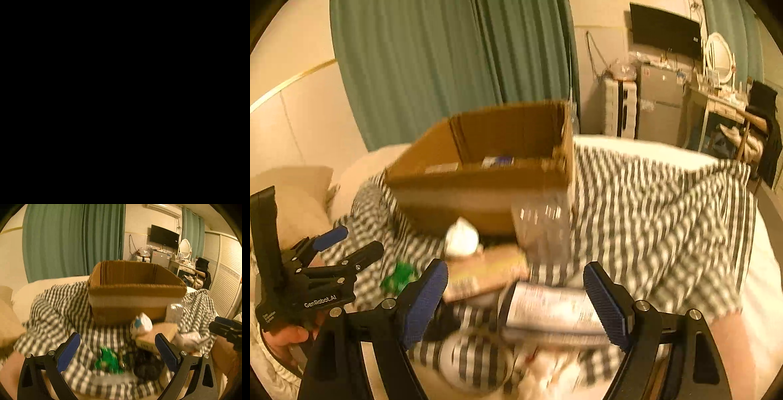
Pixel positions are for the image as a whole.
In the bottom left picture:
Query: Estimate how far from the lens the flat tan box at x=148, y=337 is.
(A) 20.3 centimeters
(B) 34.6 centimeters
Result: (A)
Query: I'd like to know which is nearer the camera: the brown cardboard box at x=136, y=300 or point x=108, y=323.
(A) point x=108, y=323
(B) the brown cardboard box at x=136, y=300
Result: (B)
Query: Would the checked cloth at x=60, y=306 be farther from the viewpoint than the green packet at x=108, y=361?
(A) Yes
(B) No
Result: (A)
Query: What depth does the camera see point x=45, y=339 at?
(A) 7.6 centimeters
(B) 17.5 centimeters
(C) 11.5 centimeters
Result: (B)
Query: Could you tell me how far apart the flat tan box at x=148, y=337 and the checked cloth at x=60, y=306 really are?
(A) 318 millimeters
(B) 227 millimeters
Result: (A)
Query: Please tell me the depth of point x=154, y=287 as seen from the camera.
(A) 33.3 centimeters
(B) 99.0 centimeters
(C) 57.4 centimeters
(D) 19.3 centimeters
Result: (D)
